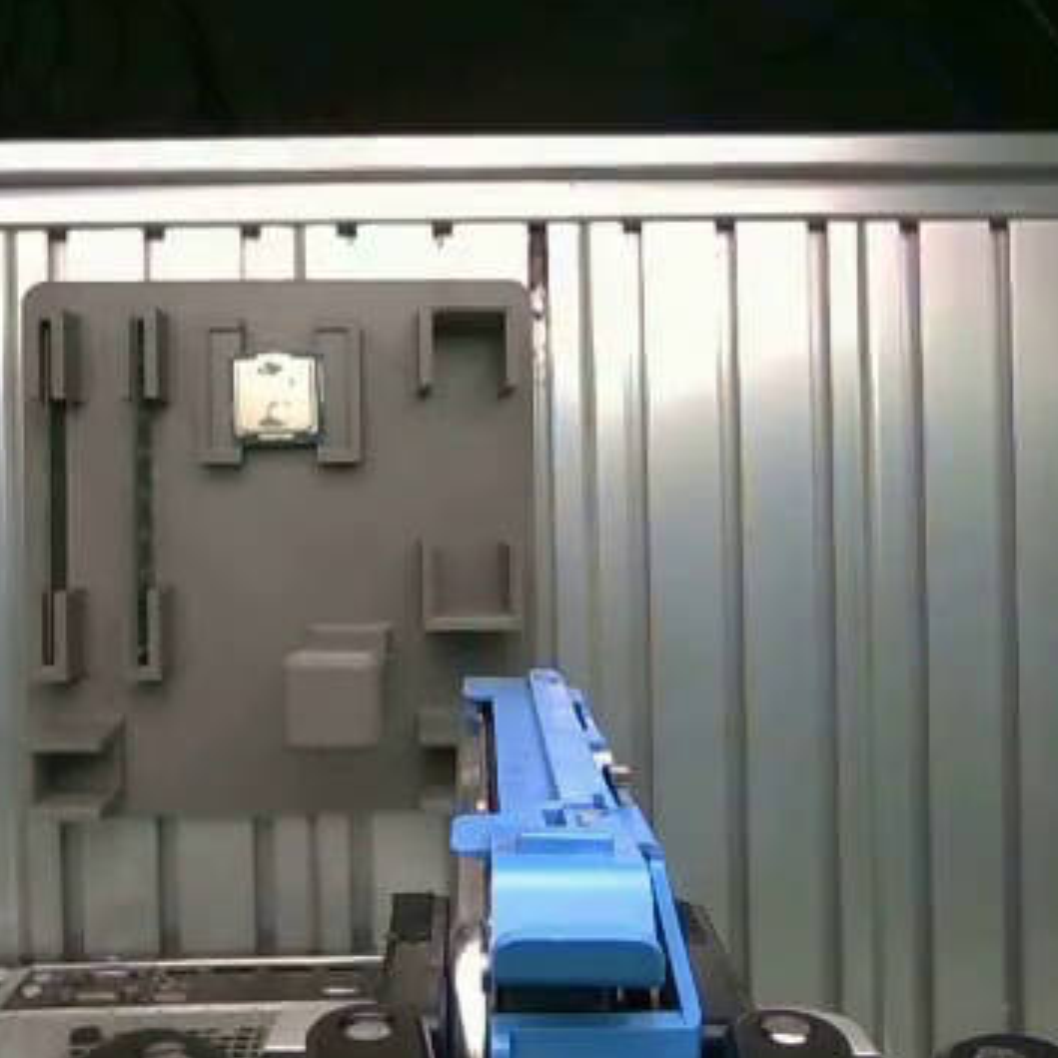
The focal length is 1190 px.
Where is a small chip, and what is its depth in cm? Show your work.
Position in the image: (271, 391)
Opposite edges: (275, 352), (275, 442)
Span in the image = 442 - 352 = 90 px
True span ≈ 3.6 cm
Distance = focal length · true span / span in the image = 1190 · 3.6 / 90 = 47.6 cm
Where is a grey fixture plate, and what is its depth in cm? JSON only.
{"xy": [280, 546], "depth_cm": 48.4}
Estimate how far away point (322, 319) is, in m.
0.483
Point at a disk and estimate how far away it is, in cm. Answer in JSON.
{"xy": [555, 906], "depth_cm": 12.1}
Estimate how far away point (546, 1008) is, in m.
0.119
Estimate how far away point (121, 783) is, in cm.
47.0
